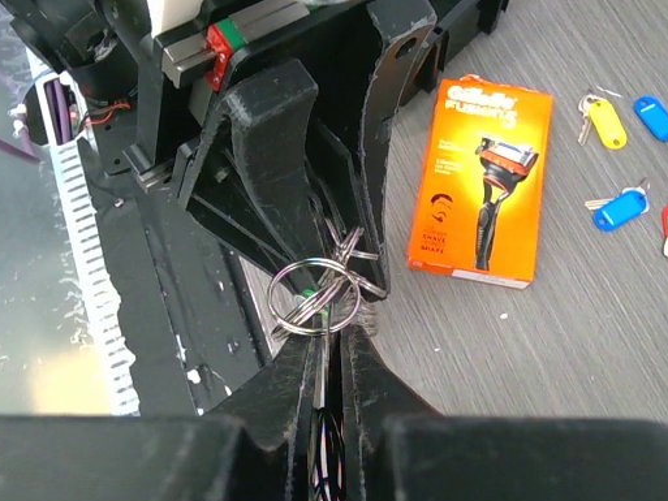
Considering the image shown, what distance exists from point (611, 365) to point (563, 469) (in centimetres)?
42.1

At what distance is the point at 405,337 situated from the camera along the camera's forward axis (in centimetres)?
41.3

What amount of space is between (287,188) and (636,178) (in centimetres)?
40.3

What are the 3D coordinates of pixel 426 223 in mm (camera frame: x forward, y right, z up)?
(419, 76, 22)

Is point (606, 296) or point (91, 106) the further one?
point (91, 106)

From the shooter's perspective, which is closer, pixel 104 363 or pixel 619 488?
pixel 619 488

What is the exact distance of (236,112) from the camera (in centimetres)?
11.8

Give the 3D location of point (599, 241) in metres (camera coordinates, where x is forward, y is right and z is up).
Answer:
(0.426, 0.224, 0.008)

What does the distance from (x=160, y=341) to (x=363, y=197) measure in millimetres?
307

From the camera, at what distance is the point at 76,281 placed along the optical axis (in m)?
0.45

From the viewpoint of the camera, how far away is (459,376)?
399mm

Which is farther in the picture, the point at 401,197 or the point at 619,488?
the point at 401,197

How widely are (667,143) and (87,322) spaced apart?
53.2 cm

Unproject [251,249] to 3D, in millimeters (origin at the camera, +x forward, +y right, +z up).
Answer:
(208, -33, 0)

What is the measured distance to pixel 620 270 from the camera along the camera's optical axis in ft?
1.36

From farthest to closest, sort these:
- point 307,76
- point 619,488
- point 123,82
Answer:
point 123,82, point 307,76, point 619,488

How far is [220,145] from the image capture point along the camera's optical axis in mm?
145

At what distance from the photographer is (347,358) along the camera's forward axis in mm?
109

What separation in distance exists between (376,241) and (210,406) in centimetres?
27.5

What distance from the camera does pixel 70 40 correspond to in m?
0.40

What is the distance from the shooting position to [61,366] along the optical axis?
0.43 meters

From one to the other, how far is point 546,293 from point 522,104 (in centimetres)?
16.7

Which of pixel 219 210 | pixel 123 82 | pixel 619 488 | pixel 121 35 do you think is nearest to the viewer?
pixel 619 488
